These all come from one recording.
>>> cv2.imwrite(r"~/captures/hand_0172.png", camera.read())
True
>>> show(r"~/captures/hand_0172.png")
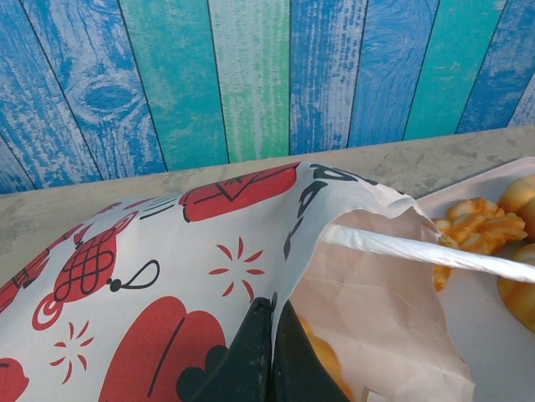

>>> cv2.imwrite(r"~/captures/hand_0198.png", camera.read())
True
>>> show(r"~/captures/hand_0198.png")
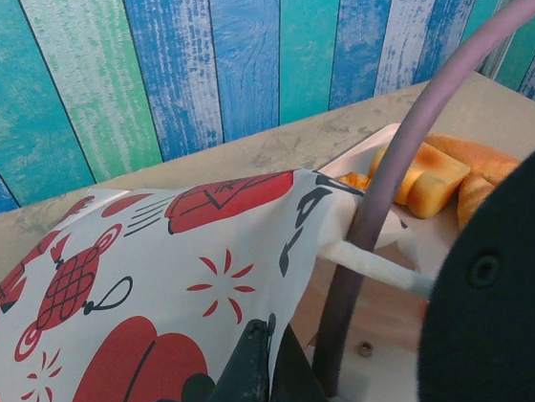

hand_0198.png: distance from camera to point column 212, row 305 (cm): 12.2
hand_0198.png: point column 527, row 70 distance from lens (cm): 69.0
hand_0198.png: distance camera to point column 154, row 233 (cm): 15.8
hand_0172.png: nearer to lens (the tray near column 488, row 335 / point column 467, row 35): tray near column 488, row 335
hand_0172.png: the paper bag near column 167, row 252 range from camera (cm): 14.3
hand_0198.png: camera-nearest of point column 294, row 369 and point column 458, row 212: point column 294, row 369
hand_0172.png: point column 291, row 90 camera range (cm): 44.8
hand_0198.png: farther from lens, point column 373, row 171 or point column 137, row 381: point column 373, row 171
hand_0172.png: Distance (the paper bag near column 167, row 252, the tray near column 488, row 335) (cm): 29.8
